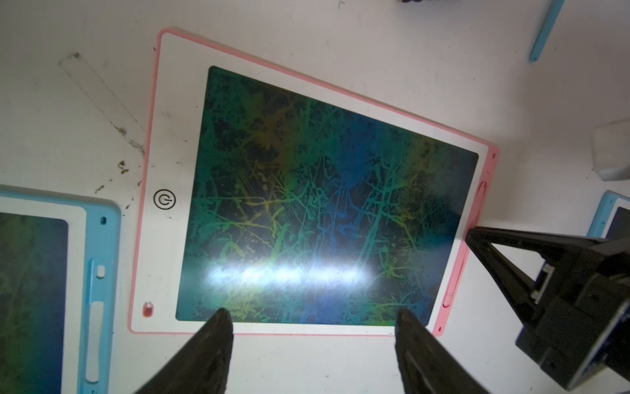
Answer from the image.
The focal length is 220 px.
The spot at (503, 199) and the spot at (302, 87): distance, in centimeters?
23 centimetres
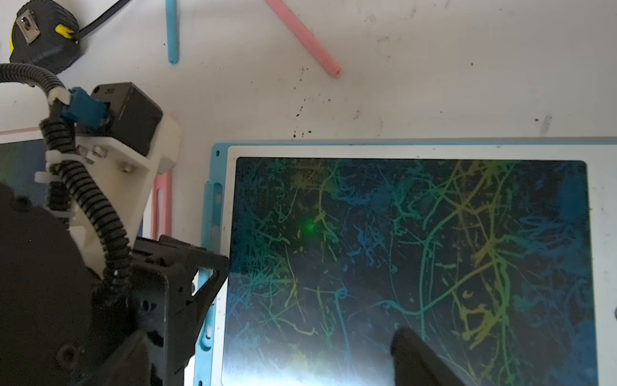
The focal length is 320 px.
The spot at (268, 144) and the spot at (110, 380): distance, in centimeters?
20 centimetres
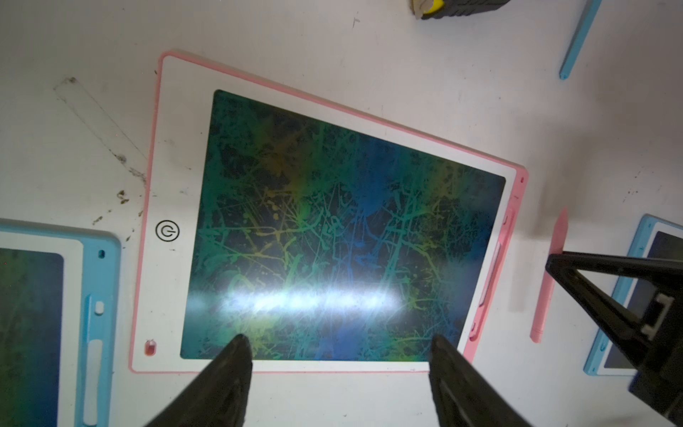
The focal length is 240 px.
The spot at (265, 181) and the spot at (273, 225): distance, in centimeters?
3 centimetres
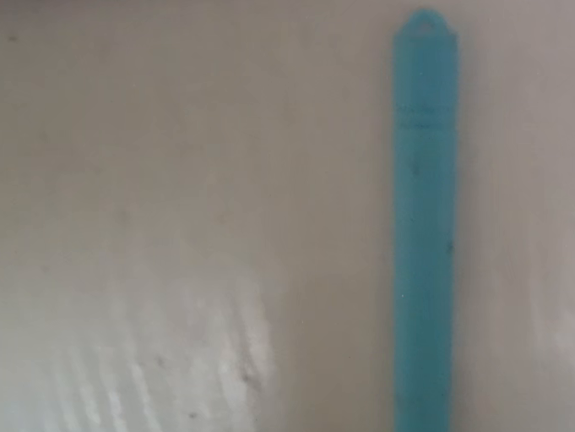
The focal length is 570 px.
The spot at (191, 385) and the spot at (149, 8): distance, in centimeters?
5 centimetres
